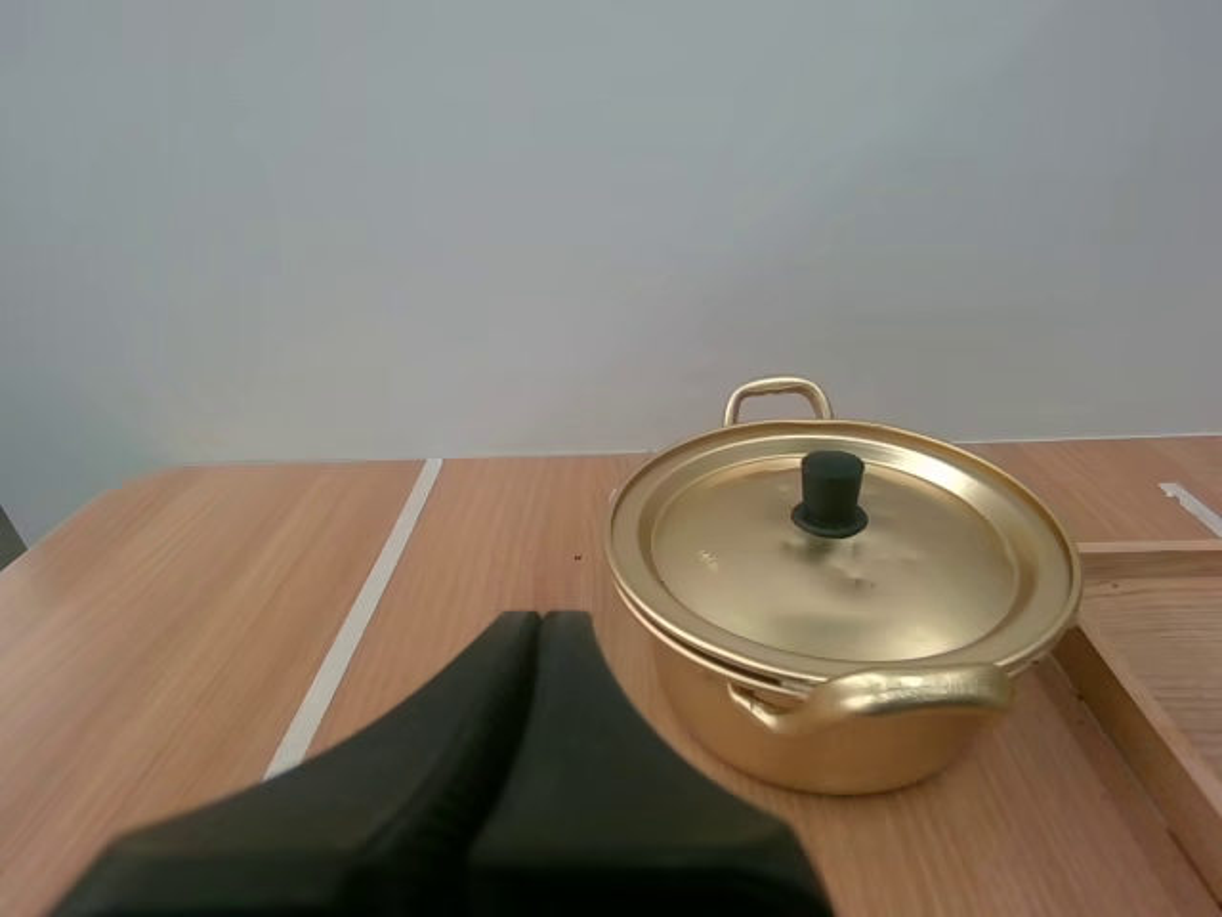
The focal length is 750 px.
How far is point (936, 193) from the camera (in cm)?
41.0
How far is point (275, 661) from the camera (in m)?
0.333
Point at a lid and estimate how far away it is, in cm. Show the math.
Pixel: (795, 549)
Opposite edges: (641, 467), (1050, 648)
Size in the image = √((1050 - 641)² + (648 - 467)²) = 447 px
Real size ≈ 16.7 cm
Depth = focal length · real size / size in the image = 750 · 16.7 / 447 = 28.0 cm
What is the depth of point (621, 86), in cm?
38.6
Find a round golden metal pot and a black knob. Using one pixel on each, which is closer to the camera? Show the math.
Round golden metal pot: pixel (842, 663), depth ≈ 21.9 cm
Black knob: pixel (829, 514), depth ≈ 27.0 cm
Compare the depths: 21.9 < 27.0
Closer: round golden metal pot
